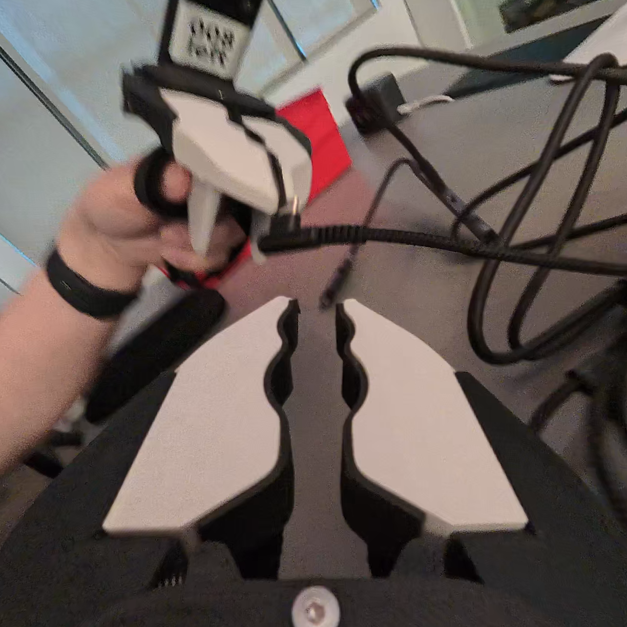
The scene depth at the grey worktop at (496,164) is 0.346 metres.
From the look of it, the small dark box at (378,98) is 0.577 metres from the camera.
The spot at pixel (12,175) appears at a camera distance of 2.450 metres.
